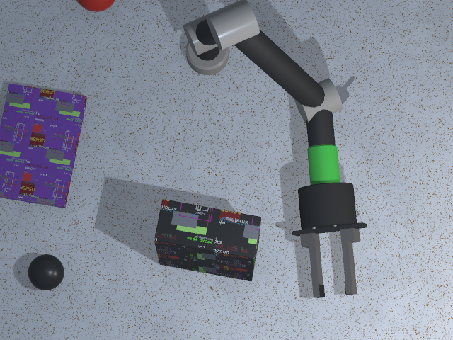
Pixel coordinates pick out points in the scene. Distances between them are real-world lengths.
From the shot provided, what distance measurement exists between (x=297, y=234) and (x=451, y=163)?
318 millimetres

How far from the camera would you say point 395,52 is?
2.48 meters

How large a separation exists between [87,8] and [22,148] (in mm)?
255

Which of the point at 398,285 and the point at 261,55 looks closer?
the point at 261,55

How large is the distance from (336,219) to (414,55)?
391mm

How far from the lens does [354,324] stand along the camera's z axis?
93.08 inches

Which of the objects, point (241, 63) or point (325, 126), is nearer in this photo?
point (325, 126)

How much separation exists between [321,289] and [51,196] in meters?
0.47

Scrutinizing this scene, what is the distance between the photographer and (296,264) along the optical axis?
2388mm

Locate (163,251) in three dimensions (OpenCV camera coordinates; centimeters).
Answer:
(-9.6, 12.3, 227.2)

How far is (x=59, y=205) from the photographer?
2396 millimetres

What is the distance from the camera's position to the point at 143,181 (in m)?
2.42

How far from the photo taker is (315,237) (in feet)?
7.43

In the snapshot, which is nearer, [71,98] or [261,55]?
[261,55]

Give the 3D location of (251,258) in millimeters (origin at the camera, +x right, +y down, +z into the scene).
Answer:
(37, 129, 2199)

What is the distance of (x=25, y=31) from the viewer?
2.49 m

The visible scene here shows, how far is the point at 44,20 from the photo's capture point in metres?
2.49

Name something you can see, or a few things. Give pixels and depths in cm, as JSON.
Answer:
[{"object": "key", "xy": [343, 89], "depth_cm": 245.8}, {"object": "book", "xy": [39, 144], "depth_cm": 242.1}]
